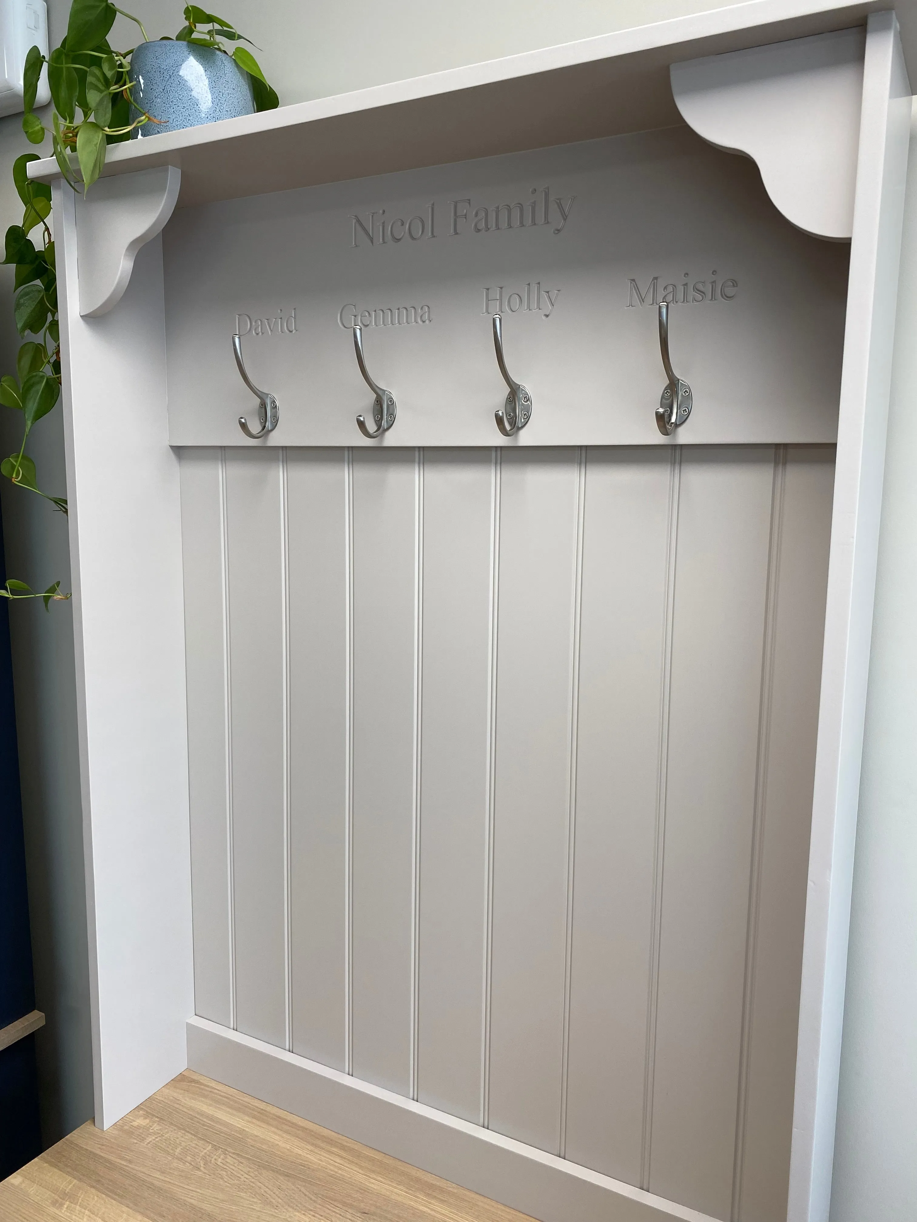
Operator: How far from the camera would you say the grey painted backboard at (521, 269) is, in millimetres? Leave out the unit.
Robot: 1476
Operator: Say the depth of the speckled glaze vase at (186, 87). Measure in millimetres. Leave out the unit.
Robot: 1480
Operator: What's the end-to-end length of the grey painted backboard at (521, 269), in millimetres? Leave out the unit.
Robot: 788
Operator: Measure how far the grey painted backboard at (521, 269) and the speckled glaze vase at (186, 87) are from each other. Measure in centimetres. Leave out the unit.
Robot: 45
